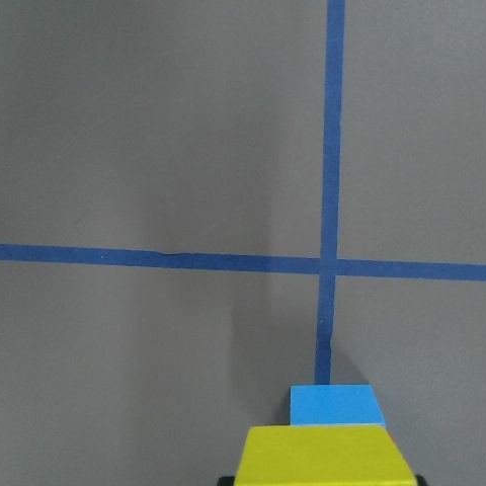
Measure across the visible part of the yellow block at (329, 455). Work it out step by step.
True size ≈ 5.1 cm
Edge pixels: (242, 455), (401, 455)
Size in the image = 401 − 242 = 159 px
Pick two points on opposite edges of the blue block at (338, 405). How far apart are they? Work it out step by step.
True size ≈ 4.9 cm
Edge pixels: (291, 405), (378, 405)
Size in the image = 378 − 291 = 87 px
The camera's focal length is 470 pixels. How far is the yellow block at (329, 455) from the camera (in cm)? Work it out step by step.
Depth = focal length × true size ÷ size in the image = 470 × 5.1 ÷ 159 = 15.1 cm
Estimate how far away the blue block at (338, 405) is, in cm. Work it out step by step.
Depth = focal length × true size ÷ size in the image = 470 × 4.9 ÷ 87 = 26.5 cm
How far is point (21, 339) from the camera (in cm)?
29.3
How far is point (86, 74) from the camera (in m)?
0.27
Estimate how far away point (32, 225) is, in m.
0.28
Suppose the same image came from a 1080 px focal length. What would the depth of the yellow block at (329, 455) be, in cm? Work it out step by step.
Depth = focal length × true size ÷ size in the image = 1080 × 5.1 ÷ 159 = 34.6 cm
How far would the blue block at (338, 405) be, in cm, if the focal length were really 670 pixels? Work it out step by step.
Depth = focal length × true size ÷ size in the image = 670 × 4.9 ÷ 87 = 37.7 cm
